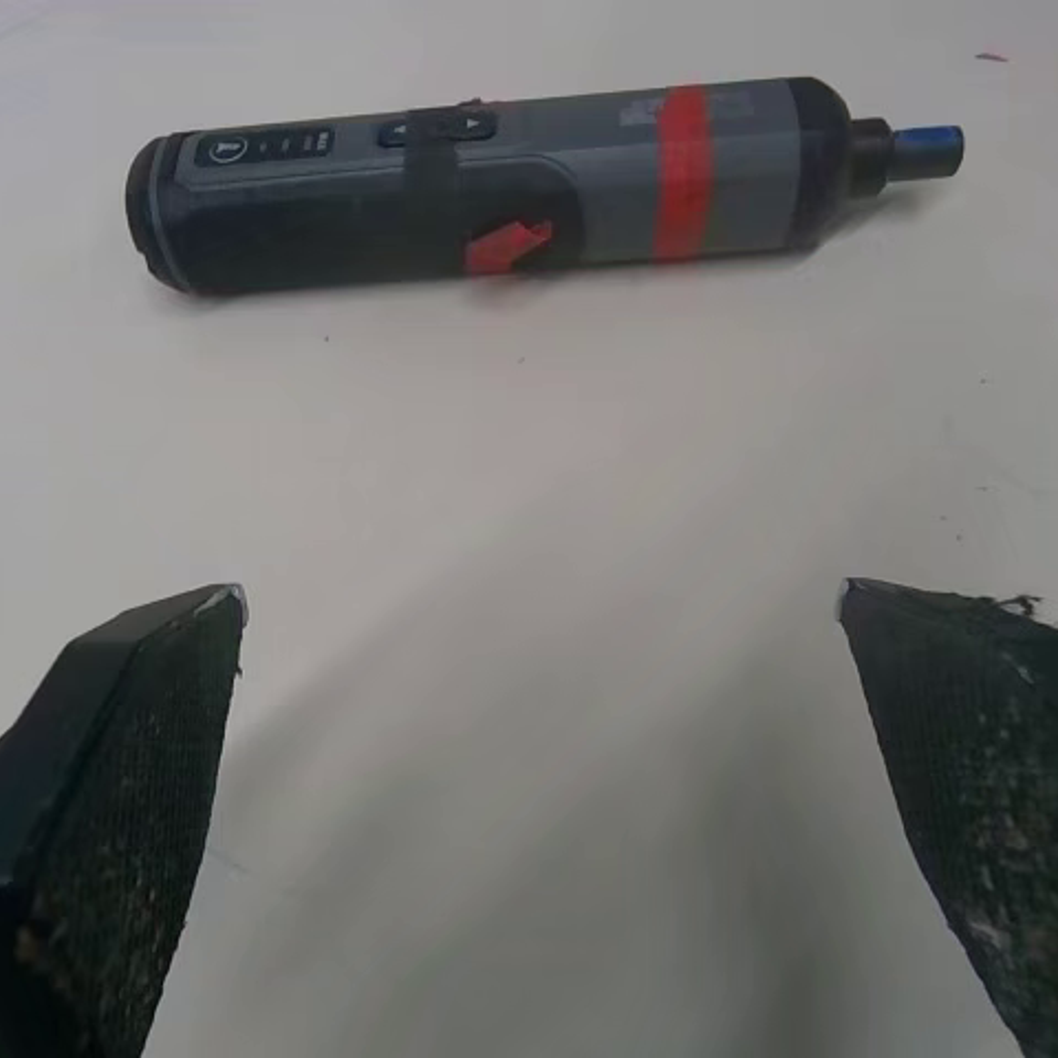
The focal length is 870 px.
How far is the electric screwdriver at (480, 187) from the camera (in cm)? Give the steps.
Real size ≈ 17.9 cm
Endpoints: (129, 213), (962, 152)
Size in the image = sqrt((962 - 129)^2 + (213 - 152)^2) = 835 px
Depth = focal length * real size / size in the image = 870 * 17.9 / 835 = 18.7 cm
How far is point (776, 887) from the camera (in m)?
0.119
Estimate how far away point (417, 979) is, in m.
0.123
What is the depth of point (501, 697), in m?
0.147
